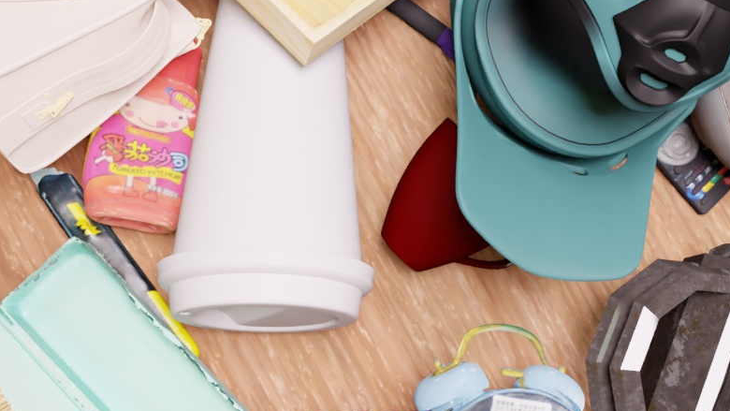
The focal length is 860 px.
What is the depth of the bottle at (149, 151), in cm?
57.4
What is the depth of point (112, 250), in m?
0.56
